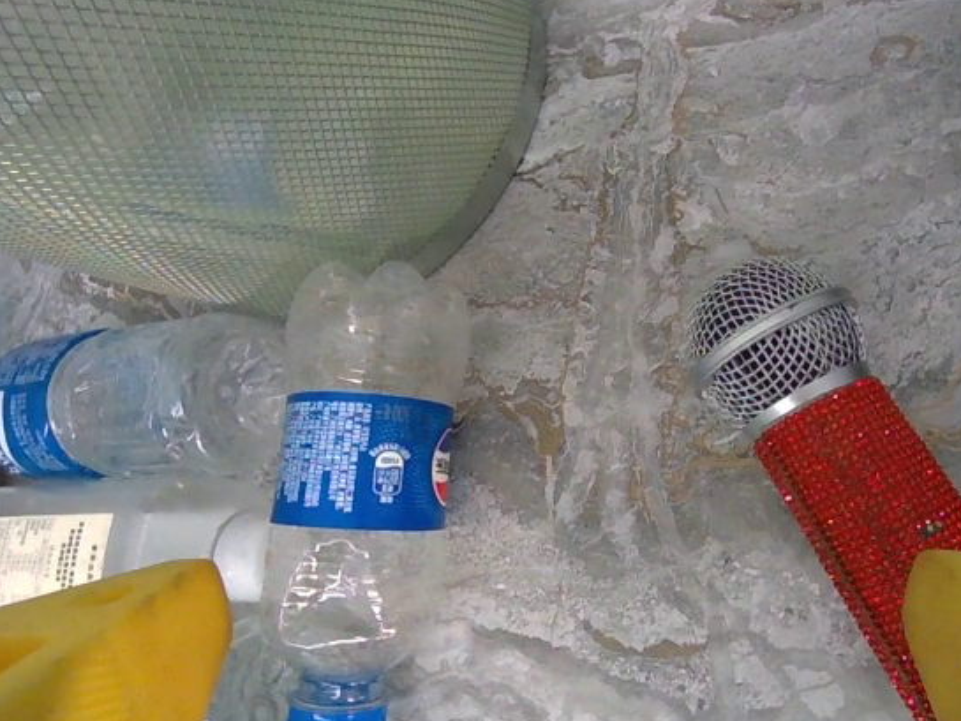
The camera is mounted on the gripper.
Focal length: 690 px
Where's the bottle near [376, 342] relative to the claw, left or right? left
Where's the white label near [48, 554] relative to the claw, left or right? left
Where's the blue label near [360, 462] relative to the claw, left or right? left
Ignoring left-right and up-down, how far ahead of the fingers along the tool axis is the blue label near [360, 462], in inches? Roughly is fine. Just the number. 4
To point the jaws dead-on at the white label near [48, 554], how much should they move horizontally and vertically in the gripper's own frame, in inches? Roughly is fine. 7 left, 4 down
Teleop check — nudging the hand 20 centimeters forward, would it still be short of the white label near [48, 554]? No.
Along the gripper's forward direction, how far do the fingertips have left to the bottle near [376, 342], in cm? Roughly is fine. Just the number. 12
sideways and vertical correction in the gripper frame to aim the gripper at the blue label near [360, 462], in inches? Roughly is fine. 2 left, 2 down
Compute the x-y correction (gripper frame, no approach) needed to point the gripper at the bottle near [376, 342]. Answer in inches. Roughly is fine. 2 left, 1 down
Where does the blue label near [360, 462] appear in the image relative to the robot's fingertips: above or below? Above.
